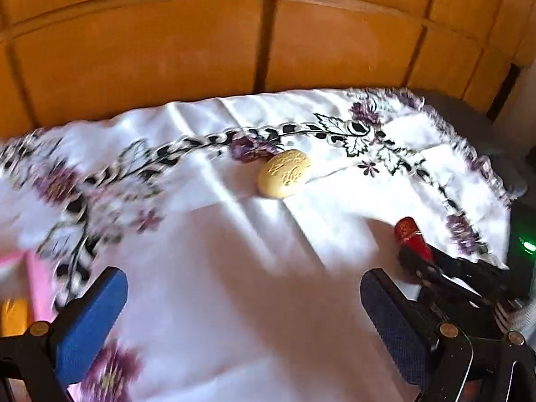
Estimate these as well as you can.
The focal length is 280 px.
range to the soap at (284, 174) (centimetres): 27.0
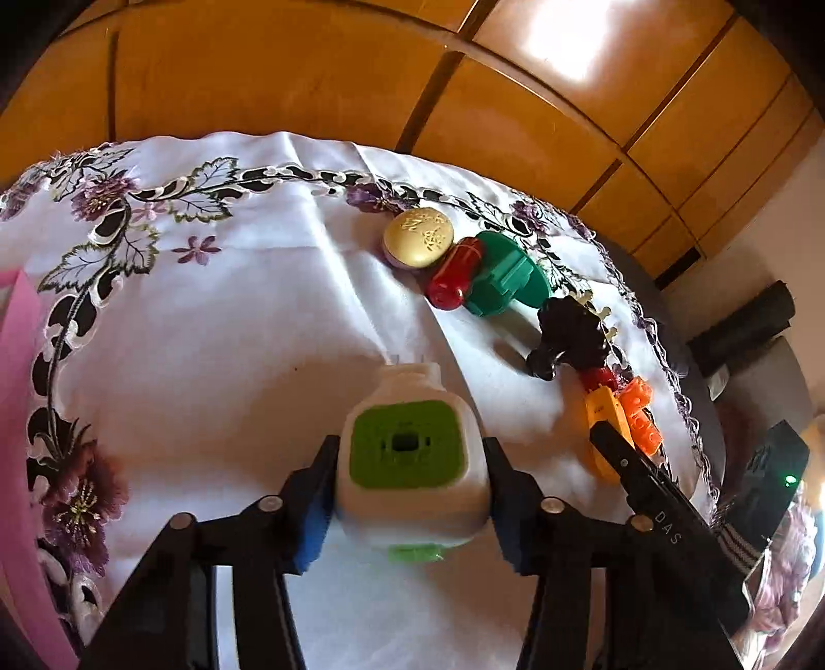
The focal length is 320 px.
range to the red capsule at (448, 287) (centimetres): 18.6
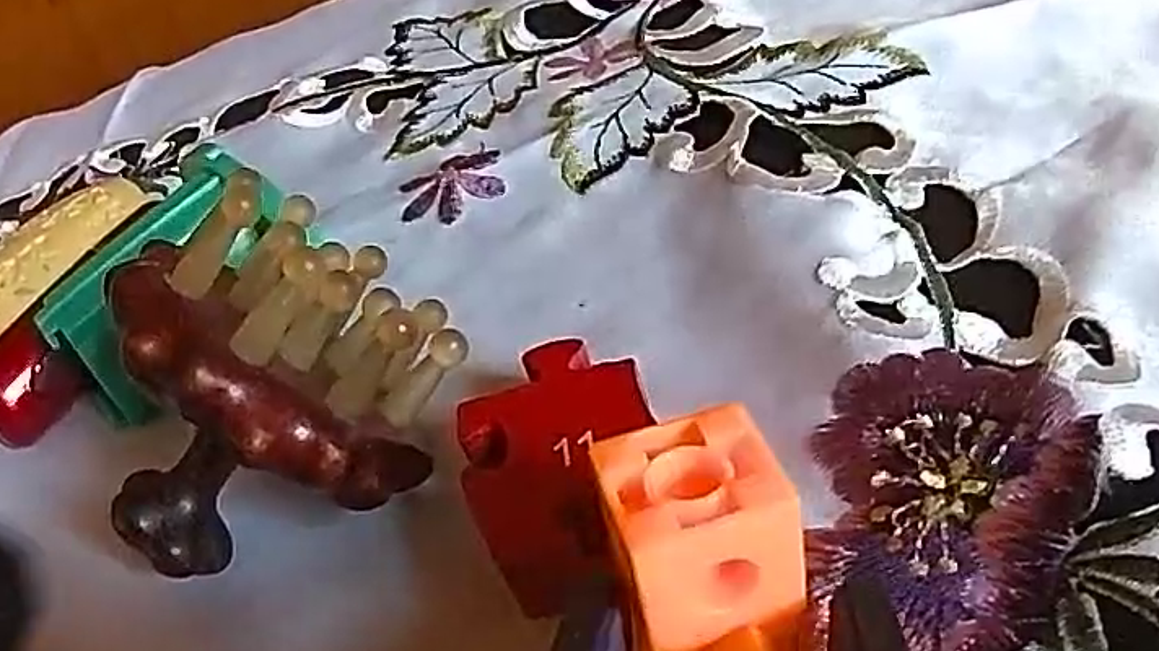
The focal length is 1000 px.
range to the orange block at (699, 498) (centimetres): 10.8
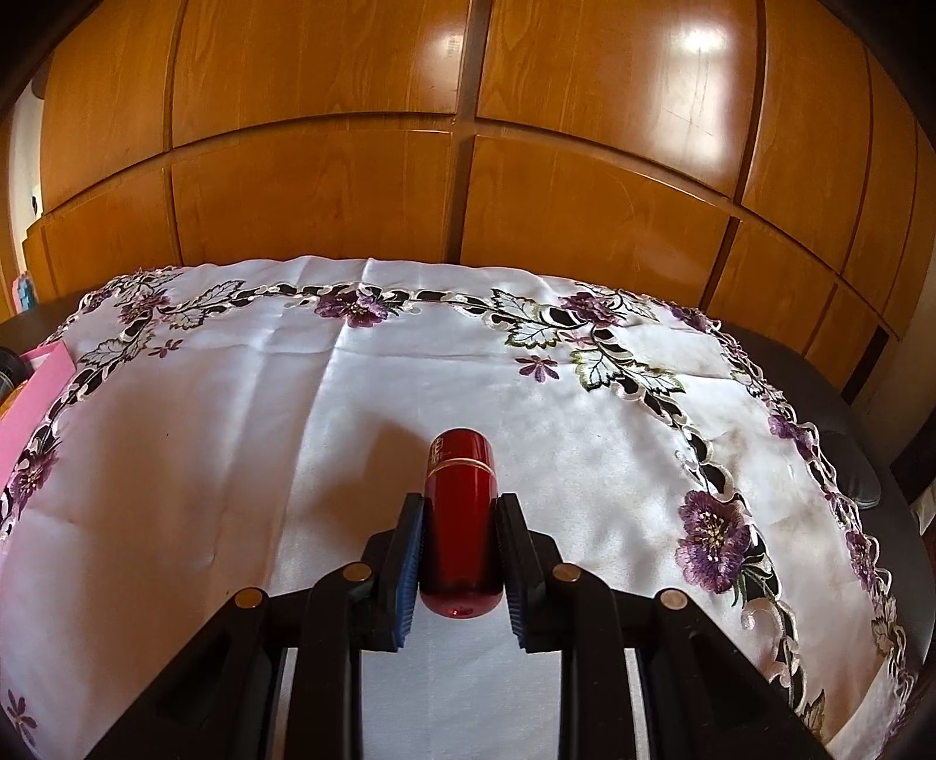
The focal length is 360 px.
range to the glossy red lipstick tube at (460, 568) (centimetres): 9.3
